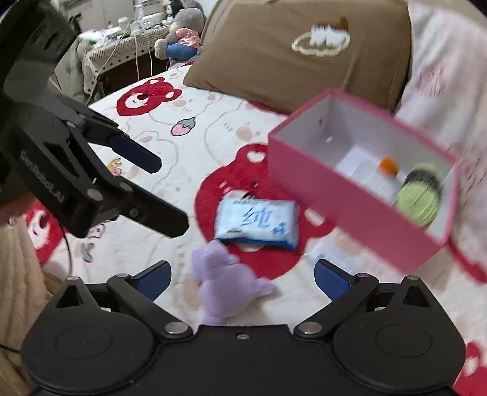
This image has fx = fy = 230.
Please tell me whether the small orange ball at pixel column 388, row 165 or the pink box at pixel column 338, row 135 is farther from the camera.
pink box
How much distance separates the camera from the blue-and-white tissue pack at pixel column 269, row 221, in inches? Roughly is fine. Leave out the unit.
13
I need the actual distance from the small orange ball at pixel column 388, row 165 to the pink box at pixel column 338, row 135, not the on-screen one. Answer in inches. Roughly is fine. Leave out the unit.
5
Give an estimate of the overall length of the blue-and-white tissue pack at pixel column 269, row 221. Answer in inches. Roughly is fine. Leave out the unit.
5
